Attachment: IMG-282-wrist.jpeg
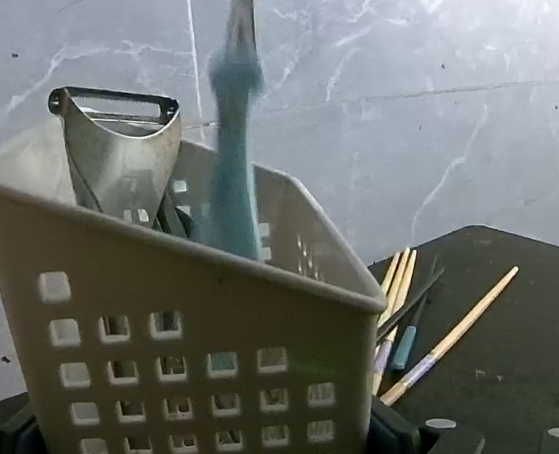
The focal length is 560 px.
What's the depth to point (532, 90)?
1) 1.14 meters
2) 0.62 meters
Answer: 2
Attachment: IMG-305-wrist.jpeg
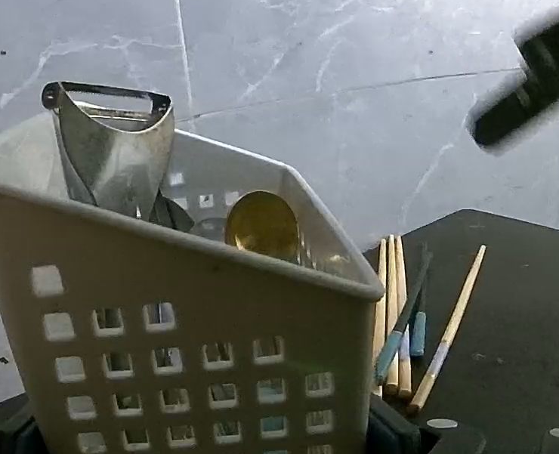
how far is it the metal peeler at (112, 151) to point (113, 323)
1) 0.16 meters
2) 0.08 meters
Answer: 2
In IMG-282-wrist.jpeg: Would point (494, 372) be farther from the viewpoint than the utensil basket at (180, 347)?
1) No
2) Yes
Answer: 2
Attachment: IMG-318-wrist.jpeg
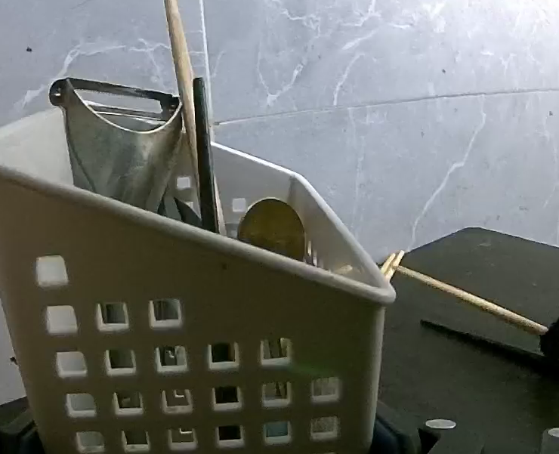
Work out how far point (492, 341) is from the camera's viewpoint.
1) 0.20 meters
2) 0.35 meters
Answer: 2
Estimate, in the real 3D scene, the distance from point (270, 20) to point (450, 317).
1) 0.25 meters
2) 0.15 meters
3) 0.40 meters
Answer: 1
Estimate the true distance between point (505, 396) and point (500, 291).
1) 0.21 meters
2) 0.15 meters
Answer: 2
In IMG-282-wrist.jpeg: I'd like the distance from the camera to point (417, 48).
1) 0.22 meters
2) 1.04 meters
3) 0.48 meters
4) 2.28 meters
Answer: 3
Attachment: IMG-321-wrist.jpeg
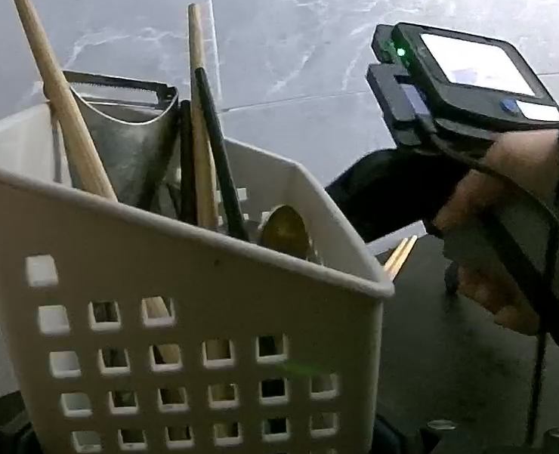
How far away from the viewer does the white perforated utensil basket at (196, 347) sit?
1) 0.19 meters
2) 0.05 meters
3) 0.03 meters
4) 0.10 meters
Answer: 4
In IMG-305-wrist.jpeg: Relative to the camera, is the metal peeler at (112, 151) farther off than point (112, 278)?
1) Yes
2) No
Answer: 1
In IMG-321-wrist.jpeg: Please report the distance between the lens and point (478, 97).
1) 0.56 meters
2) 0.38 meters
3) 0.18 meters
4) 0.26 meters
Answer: 4
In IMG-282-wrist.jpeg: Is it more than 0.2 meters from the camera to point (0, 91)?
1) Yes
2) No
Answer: 1
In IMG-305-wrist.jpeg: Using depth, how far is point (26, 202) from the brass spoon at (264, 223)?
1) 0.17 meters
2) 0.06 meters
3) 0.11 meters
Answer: 3
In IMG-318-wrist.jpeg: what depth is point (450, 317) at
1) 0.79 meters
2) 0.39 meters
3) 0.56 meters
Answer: 2
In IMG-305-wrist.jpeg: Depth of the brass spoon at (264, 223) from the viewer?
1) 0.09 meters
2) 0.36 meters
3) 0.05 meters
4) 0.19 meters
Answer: 4
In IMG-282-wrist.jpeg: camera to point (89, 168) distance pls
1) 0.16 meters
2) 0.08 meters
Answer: 1
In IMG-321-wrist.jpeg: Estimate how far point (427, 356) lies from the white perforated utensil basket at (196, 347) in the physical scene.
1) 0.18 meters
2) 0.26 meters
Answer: 2
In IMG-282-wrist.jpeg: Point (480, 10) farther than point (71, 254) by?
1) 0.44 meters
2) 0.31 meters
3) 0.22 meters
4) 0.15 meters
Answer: 1
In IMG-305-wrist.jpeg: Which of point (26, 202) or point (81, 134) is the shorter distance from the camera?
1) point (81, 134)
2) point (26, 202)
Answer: 2
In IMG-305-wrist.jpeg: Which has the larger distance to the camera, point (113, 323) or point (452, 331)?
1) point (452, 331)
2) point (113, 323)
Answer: 1
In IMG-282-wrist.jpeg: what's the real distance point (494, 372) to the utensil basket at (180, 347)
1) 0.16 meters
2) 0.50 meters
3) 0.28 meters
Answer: 3
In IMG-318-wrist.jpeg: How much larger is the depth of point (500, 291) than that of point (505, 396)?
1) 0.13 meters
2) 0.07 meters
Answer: 1
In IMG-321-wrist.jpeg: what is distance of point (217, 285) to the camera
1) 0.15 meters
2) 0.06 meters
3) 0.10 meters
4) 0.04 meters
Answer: 3
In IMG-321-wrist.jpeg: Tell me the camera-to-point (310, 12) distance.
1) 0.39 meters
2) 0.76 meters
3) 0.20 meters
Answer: 1
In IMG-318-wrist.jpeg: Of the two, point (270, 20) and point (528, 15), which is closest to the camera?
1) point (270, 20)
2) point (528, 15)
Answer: 1
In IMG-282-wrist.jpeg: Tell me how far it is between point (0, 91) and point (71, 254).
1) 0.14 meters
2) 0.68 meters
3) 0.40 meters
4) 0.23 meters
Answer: 4
